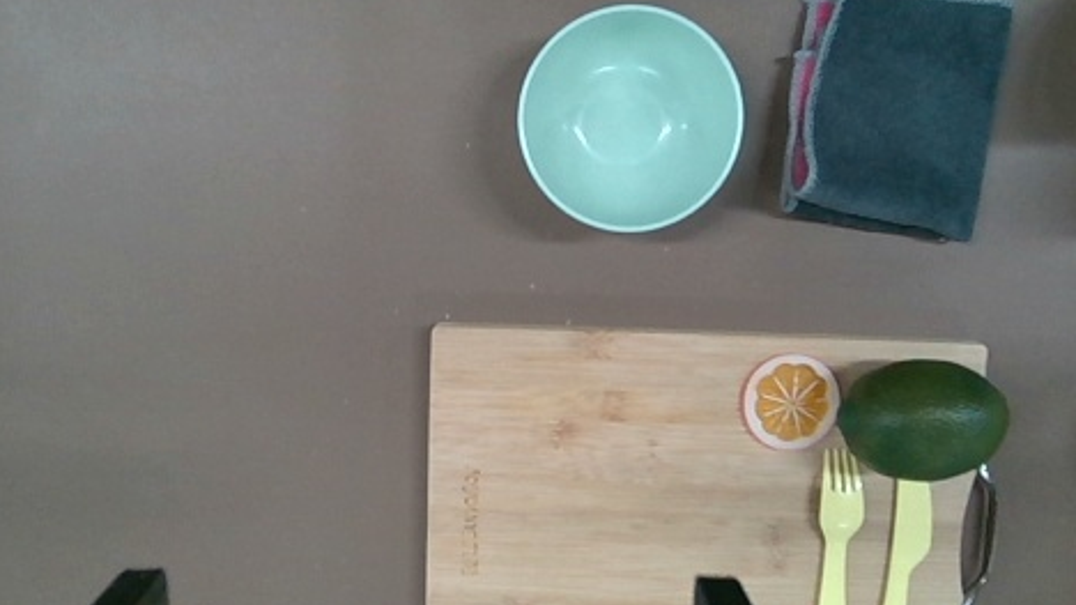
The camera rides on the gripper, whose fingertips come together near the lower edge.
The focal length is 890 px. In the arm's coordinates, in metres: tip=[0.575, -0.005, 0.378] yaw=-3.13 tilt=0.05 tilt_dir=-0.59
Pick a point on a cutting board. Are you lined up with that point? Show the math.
Cutting board: pixel (601, 477)
Where the gripper would land: (502, 317)
Gap right in the picture: about 0.059 m
Gap up in the picture: about -0.096 m
Picture right, in the arm's axes = (cos(yaw), sin(yaw)) = (cos(-3.13), sin(-3.13)) = (-1.000, -0.012)
Picture up, in the arm's axes = (-sin(yaw), cos(yaw)) = (0.012, -1.000)
Move = gap right * picture right + gap up * picture up = 0.059 * (-1.000, -0.012) + (-0.096) * (0.012, -1.000) = (-0.060, 0.095) m
Goal = tip + move = (0.575, -0.005) + (-0.060, 0.095) = (0.515, 0.090) m
Length of the move = sqrt((-0.060)^2 + 0.095^2) = 0.112 m
Lined up (within 0.02 m)? 0.112 >= 0.02, so no
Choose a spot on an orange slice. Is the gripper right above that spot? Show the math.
Orange slice: pixel (792, 394)
Where the gripper would land: (502, 317)
Gap right in the picture: about 0.170 m
Gap up in the picture: about -0.045 m
Picture right, in the arm's axes = (cos(yaw), sin(yaw)) = (cos(-3.13), sin(-3.13)) = (-1.000, -0.012)
Picture up, in the arm's axes = (-sin(yaw), cos(yaw)) = (0.012, -1.000)
Move = gap right * picture right + gap up * picture up = 0.170 * (-1.000, -0.012) + (-0.045) * (0.012, -1.000) = (-0.171, 0.043) m
Goal = tip + move = (0.575, -0.005) + (-0.171, 0.043) = (0.404, 0.038) m
Length of the move = sqrt((-0.171)^2 + 0.043^2) = 0.176 m
Lined up (within 0.02 m)? 0.176 >= 0.02, so no
